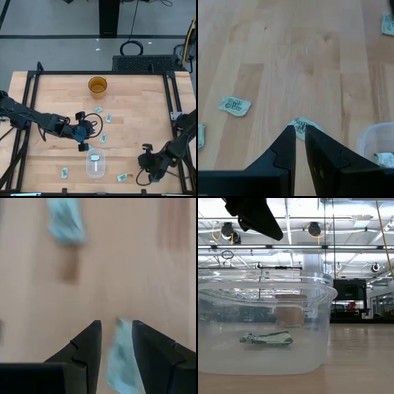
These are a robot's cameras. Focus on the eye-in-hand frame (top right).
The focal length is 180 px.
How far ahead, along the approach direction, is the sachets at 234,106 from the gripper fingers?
Roughly 7.4 in ahead of the tips.
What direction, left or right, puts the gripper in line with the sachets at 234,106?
Left, judging by the image.
